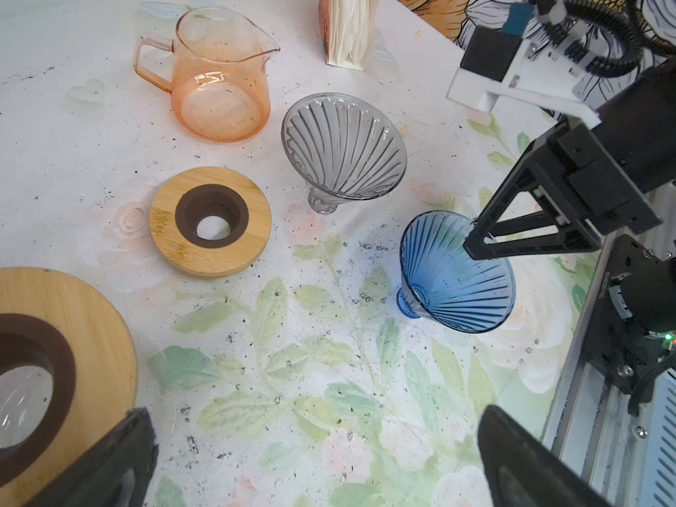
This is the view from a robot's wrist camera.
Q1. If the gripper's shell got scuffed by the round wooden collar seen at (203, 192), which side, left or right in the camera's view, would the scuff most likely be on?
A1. left

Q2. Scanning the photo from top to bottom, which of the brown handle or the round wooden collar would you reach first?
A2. the brown handle

